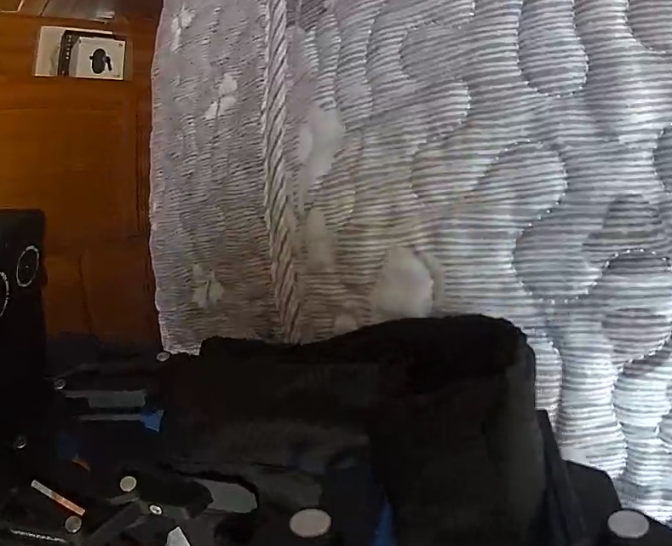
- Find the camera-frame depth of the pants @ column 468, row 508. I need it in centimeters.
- 9.7cm
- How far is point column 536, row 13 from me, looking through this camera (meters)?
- 0.123m
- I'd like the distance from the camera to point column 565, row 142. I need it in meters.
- 0.123m
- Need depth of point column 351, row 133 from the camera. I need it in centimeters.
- 17.9cm
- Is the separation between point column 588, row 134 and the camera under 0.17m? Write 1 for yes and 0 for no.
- 1
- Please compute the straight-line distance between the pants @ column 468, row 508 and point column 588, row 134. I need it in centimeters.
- 9.5cm
